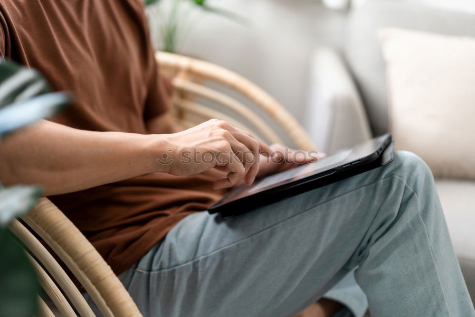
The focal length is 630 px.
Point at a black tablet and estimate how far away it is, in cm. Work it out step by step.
Position in the image: (306, 177)
Edges: (209, 211), (392, 146)
Size in pixels = √((392 - 209)² + (211 - 146)²) = 194 px
True size ≈ 24.0 cm
Depth = focal length · true size / size in pixels = 630 · 24.0 / 194 = 77.9 cm
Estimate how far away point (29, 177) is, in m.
0.671
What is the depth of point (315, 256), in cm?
80.1
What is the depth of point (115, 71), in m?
0.909
